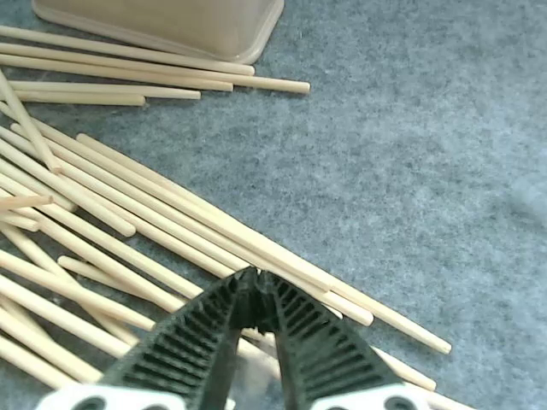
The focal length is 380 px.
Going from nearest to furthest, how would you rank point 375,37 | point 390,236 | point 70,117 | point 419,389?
point 419,389, point 390,236, point 70,117, point 375,37

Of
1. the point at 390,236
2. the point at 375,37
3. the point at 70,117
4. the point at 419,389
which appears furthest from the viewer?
the point at 375,37

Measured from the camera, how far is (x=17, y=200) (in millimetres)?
164

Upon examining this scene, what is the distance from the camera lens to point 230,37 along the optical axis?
200 millimetres

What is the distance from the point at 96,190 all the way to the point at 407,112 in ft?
0.520

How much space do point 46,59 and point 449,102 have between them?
0.218 m

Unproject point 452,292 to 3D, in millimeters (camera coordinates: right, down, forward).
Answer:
(72, 37, 165)

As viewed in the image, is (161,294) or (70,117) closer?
(161,294)

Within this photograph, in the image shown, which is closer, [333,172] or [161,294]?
[161,294]

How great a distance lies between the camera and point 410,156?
0.192 meters

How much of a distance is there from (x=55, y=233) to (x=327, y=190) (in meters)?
0.121

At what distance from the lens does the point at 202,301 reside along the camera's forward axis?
103mm

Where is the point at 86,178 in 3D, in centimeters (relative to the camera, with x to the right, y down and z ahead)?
(-9.0, -1.2, 17.8)

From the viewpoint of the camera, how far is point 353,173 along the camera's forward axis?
0.187 m

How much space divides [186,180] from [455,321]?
0.440 feet

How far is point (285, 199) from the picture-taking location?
181 millimetres

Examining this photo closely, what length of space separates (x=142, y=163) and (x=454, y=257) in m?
0.152

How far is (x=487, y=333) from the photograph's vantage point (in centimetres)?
15.9

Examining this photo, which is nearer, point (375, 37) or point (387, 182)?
point (387, 182)

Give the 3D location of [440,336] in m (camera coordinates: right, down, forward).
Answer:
(0.064, 0.053, 0.158)

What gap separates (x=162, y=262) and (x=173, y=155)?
0.054m

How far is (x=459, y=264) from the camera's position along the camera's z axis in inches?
6.71

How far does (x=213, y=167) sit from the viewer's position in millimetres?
188
